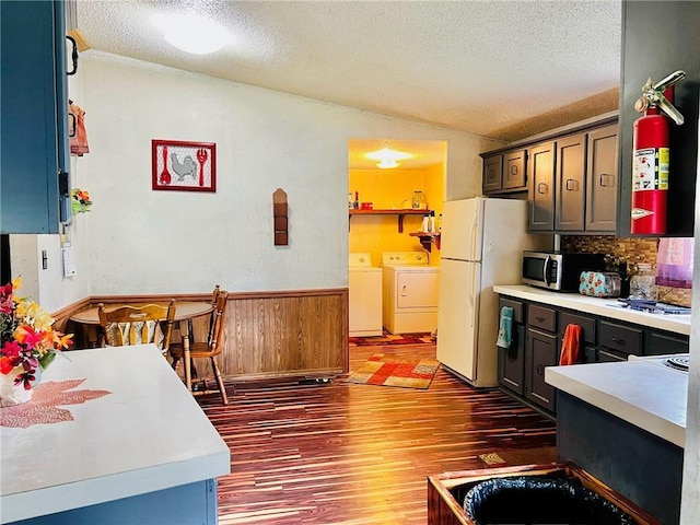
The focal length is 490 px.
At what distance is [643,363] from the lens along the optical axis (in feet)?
5.67

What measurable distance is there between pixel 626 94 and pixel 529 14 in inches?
50.1

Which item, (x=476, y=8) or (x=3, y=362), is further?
(x=476, y=8)

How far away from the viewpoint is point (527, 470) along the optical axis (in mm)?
1125

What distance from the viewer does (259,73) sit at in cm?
382

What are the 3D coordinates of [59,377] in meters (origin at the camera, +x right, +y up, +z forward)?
(-0.93, -0.37, 1.56)

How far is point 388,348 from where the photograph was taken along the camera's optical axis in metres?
5.64

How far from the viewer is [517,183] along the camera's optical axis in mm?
4219

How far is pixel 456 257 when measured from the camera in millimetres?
4352

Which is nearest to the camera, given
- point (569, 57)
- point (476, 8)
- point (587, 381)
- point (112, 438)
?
point (112, 438)

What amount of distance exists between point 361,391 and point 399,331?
2.34m

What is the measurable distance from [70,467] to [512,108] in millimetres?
3776

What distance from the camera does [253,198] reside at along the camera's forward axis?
4.23 m

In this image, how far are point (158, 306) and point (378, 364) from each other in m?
2.44

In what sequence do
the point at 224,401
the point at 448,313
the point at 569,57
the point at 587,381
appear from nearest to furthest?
1. the point at 587,381
2. the point at 569,57
3. the point at 224,401
4. the point at 448,313

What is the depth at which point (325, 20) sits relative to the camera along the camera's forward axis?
271 centimetres

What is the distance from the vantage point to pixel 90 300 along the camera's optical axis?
12.6ft

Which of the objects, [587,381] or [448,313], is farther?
[448,313]

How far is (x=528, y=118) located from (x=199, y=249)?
2.97 metres

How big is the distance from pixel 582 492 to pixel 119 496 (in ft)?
3.11

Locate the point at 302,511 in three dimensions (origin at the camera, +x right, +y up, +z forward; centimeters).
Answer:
(-22, -118, 230)

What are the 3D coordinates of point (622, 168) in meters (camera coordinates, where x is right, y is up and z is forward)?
(0.75, 0.26, 1.34)

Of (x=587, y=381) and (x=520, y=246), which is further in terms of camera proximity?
(x=520, y=246)
